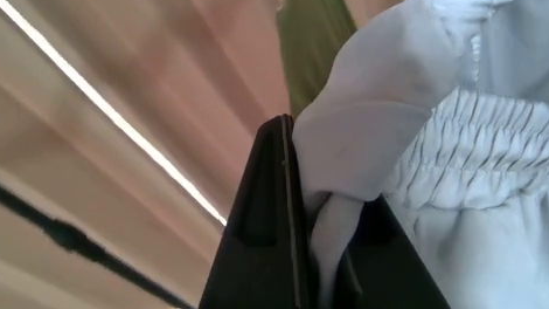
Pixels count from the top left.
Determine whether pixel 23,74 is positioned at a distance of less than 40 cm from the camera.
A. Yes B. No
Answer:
B.
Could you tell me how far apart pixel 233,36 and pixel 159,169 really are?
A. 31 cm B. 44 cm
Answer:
A.
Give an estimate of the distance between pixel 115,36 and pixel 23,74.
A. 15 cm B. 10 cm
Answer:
A.
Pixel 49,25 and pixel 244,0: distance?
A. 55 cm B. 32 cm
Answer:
B.
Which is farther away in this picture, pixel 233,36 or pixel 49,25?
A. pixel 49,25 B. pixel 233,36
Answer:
B.
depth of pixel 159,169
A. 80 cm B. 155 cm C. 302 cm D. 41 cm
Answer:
A.
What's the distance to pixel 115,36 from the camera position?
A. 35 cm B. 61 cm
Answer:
B.
